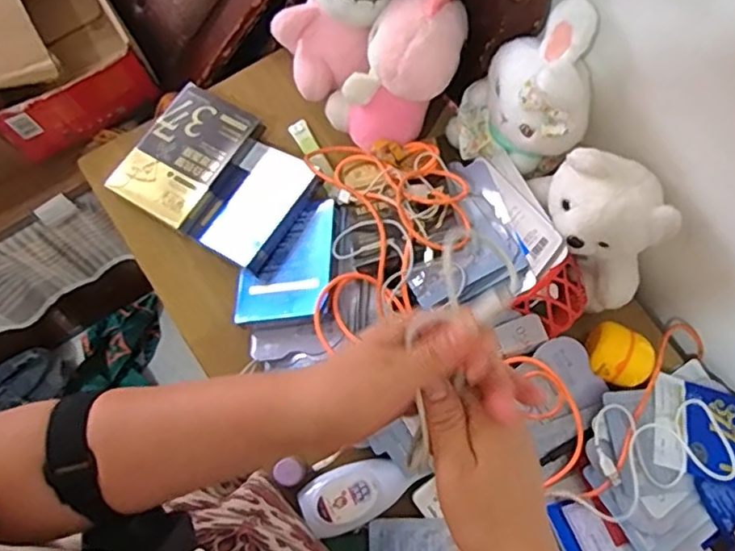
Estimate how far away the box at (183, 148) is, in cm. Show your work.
Edges: (223, 100), (144, 211)
Actual span ≈ 17.4 cm
Span in the image = √((223 − 144)² + (211 − 100)²) = 136 px
Focal length ≈ 630 px
Depth = focal length × actual span / span in the image = 630 × 17.4 / 136 = 80.6 cm
